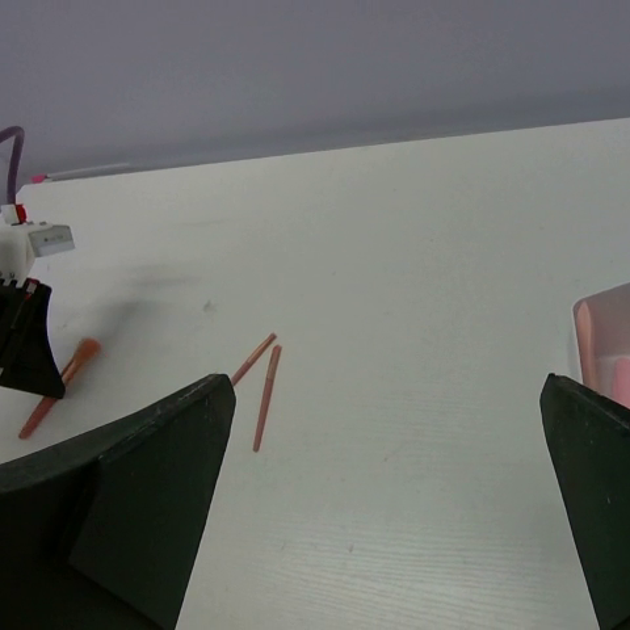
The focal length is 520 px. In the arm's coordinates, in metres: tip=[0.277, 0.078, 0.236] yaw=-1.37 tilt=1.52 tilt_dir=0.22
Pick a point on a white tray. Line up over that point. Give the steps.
White tray: at (597, 324)
Spot straight below the gripper: (482, 568)
Offset right in the picture: about 0.102 m
Offset up in the picture: about 0.146 m
Picture right, in the arm's axes = (cos(yaw), sin(yaw)) = (cos(-1.37), sin(-1.37)) = (0.199, -0.980)
Picture up, in the arm's axes = (-sin(yaw), cos(yaw)) = (0.980, 0.199)
Move = offset right * picture right + offset up * picture up = 0.102 * (0.199, -0.980) + 0.146 * (0.980, 0.199) = (0.163, -0.071) m
Goal = tip + move = (0.277, 0.078) + (0.163, -0.071) = (0.440, 0.007) m
Distance to move = sqrt(0.163^2 + (-0.071)^2) = 0.178 m
Already lined up (within 0.02 m)? 0.178 >= 0.02, so no
